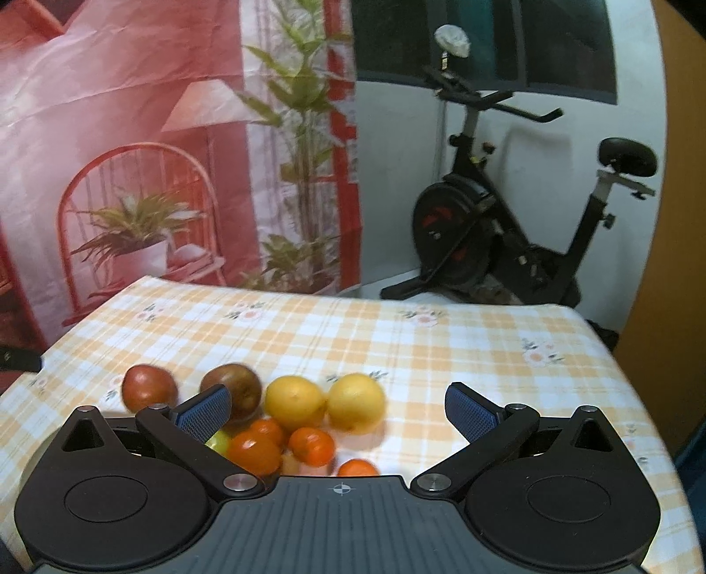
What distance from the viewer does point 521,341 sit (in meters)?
0.408

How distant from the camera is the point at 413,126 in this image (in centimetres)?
138.2

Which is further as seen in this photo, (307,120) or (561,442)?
(307,120)

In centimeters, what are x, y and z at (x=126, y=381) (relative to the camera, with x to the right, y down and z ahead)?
(-22.8, 7.8, 29.5)

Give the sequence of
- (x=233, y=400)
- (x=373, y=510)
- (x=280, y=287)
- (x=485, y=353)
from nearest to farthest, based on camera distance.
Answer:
(x=373, y=510) → (x=233, y=400) → (x=485, y=353) → (x=280, y=287)

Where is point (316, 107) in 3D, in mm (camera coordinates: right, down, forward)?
(-65, -588, 831)

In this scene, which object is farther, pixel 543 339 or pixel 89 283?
pixel 89 283

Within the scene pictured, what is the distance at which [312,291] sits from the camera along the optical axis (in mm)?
1080

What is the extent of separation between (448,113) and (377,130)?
1.450 ft

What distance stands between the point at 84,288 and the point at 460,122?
167.3 centimetres

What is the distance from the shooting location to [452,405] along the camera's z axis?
0.382 ft

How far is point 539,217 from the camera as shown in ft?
3.809

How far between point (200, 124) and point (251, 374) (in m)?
0.656

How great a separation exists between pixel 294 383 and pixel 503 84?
5.380ft

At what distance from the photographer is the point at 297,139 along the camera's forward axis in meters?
0.843

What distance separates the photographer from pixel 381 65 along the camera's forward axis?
133.1 cm

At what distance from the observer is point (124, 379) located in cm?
29.9
